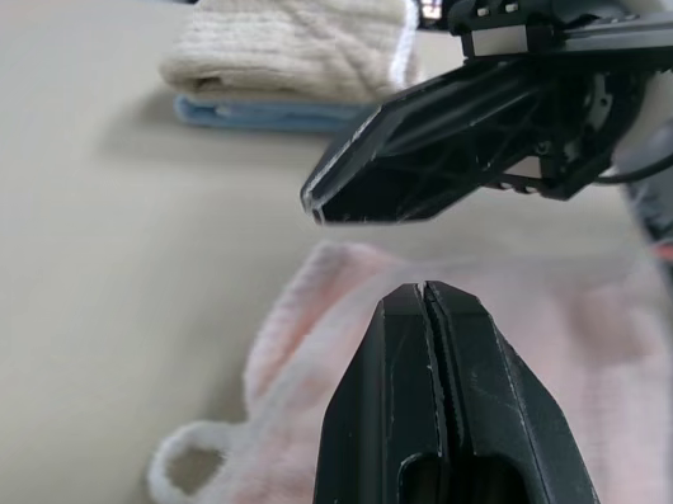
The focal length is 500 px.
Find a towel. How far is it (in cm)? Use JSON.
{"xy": [306, 34], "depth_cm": 34.5}
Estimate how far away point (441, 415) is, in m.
0.062
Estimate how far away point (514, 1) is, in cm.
13.2
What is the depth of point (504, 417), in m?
0.062
